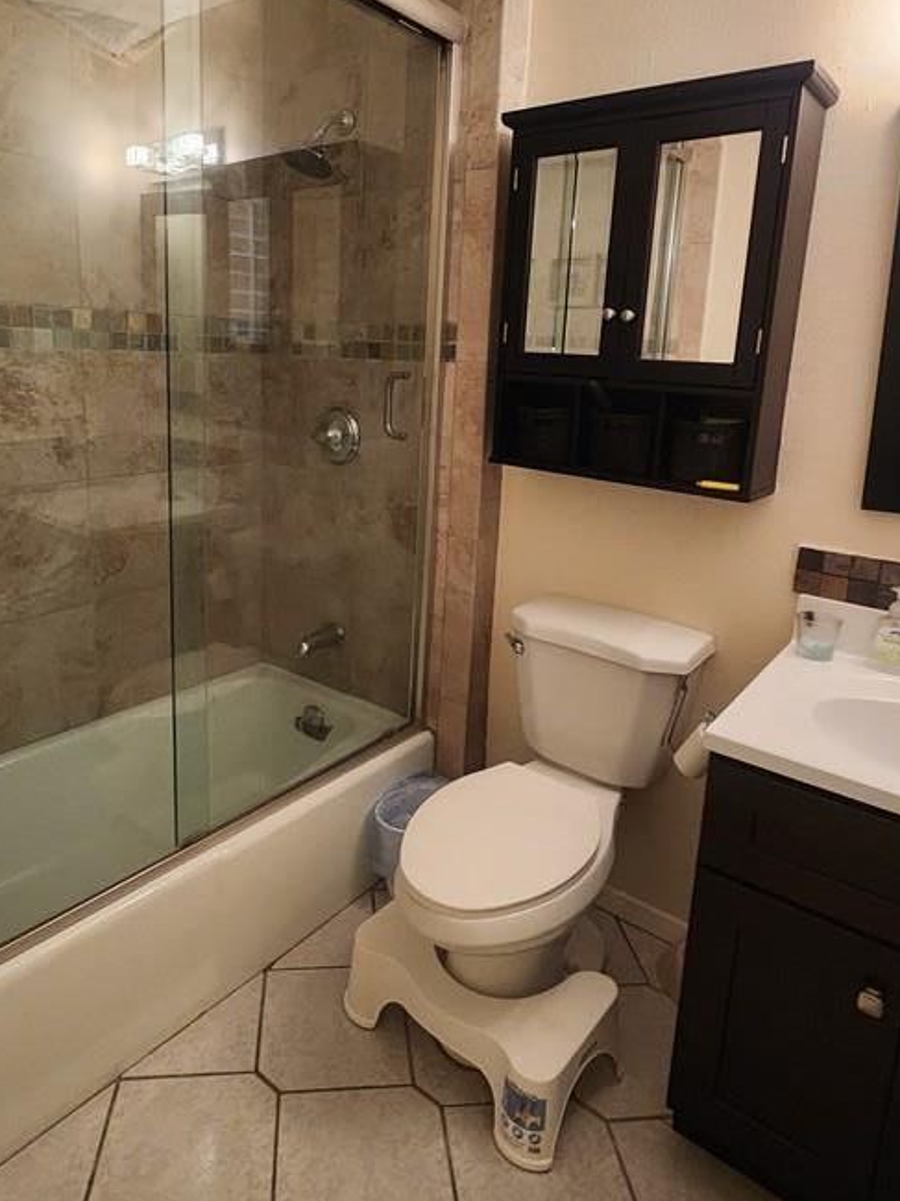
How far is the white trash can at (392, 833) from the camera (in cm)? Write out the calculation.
Opposite edges: (431, 774), (376, 880)
Actual span: about 28.8 cm
Span in the image = sqrt((431 - 376)^2 + (880 - 774)^2) = 119 px
Focal length: about 860 px
Distance from the camera = focal length * actual span / span in the image = 860 * 28.8 / 119 = 208.1 cm
